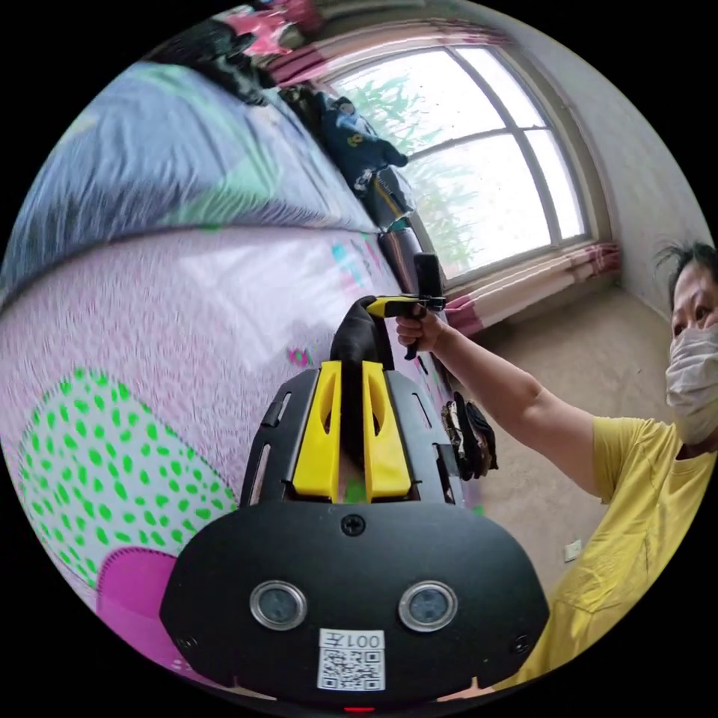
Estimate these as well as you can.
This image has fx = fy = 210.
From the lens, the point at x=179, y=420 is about 11.0 centimetres away.
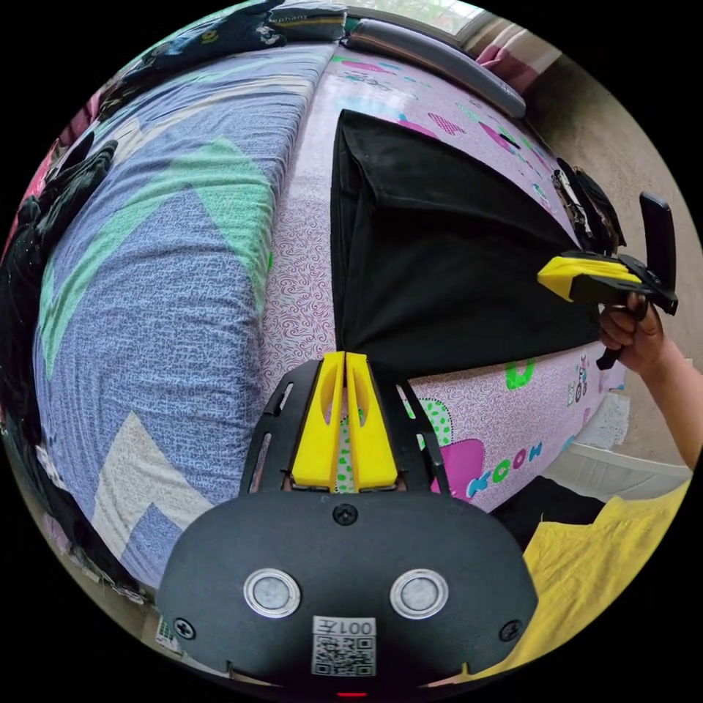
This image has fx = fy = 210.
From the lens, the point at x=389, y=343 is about 21.7 centimetres away.
